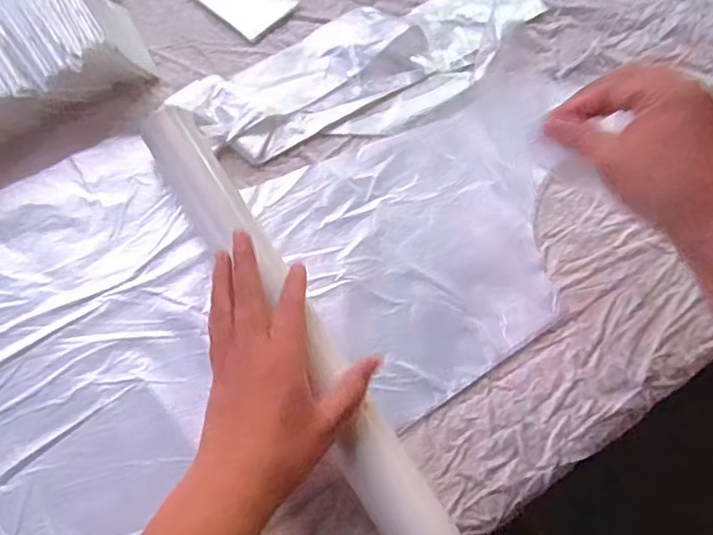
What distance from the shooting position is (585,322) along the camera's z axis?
1.380ft

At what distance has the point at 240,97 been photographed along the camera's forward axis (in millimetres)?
443

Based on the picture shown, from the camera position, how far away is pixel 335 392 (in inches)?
12.85

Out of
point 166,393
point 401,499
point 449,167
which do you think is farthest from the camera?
point 449,167

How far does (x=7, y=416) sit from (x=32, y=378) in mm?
27

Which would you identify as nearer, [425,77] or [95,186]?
[95,186]

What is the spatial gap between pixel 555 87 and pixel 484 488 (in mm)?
336

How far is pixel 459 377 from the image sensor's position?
1.288ft

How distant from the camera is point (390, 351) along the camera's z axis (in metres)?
0.396

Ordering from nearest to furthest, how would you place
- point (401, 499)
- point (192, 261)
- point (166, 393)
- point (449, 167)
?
point (401, 499) < point (166, 393) < point (192, 261) < point (449, 167)

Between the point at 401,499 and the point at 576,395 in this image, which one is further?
the point at 576,395

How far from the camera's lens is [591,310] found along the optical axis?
42.5 centimetres

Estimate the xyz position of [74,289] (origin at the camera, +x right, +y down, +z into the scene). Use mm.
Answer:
(-200, 16, 386)

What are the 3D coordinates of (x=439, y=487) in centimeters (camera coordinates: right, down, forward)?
(5.2, 14.1, 36.9)

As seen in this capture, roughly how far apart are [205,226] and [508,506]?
0.273 metres

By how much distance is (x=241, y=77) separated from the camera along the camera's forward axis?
46.5 centimetres

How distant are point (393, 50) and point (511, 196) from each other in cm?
16.2

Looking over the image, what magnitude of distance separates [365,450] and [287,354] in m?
0.078

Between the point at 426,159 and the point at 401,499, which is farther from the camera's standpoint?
the point at 426,159

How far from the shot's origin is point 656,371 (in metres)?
0.414

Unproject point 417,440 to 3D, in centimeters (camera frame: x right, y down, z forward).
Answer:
(3.9, 11.3, 37.5)

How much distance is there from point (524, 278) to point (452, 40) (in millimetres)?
228

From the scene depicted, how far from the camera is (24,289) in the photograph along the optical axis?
0.381 meters
